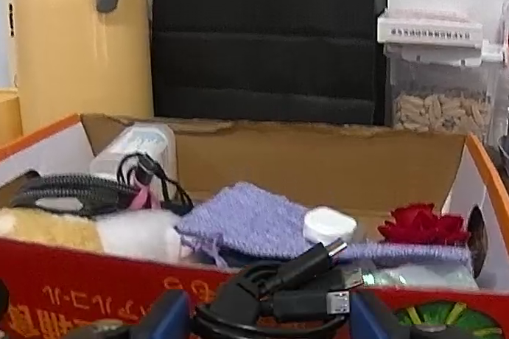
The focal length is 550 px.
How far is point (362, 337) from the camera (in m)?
0.116
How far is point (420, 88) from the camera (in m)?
0.520
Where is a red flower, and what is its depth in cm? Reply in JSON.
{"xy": [414, 224], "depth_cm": 32.2}
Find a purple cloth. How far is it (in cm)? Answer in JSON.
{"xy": [246, 220], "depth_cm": 29.0}
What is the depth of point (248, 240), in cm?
26.8
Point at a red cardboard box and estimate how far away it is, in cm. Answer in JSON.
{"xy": [364, 170], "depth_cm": 41.5}
